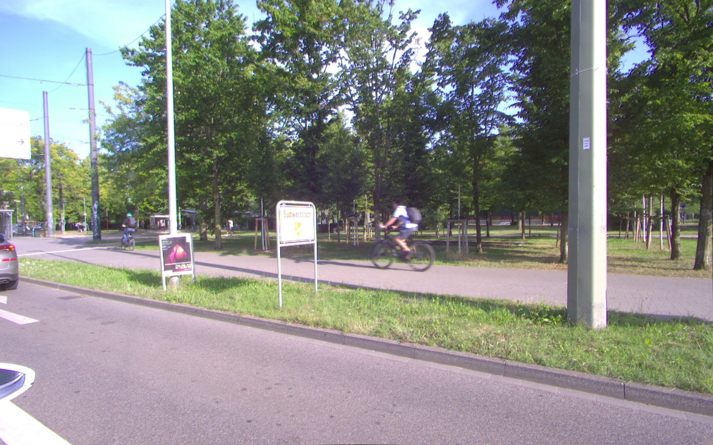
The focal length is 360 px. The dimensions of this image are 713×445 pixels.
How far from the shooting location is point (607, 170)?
14.9 feet

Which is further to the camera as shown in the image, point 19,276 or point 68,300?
point 19,276

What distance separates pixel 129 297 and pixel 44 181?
4624 centimetres

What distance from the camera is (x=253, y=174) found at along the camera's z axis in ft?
52.1

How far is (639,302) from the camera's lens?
5.84m

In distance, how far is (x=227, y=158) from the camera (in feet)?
60.0

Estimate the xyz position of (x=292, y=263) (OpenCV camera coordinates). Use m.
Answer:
(-2.01, 1.03, 11.45)

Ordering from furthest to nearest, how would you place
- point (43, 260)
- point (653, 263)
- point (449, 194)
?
point (449, 194)
point (43, 260)
point (653, 263)

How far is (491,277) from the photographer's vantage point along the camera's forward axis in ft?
26.7

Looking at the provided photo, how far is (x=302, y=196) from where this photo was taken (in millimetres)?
14247

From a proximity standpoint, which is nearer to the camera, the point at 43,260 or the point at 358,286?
the point at 358,286

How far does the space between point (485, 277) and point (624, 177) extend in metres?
3.90

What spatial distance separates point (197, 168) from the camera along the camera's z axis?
57.0 ft

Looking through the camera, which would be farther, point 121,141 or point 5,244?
point 121,141

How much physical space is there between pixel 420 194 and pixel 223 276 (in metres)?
9.78

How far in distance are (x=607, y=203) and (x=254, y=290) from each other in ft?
20.2

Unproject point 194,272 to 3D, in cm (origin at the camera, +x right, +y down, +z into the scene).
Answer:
(-372, 96, 835)

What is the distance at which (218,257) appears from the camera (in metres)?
13.6

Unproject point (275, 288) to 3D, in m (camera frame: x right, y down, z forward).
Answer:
(-1.68, 1.17, 7.51)

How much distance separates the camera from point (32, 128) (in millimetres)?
15694

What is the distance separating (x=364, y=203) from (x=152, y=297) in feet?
56.4

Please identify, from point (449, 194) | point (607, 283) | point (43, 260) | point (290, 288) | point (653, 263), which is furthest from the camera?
point (449, 194)

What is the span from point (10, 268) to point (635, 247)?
73.1 feet
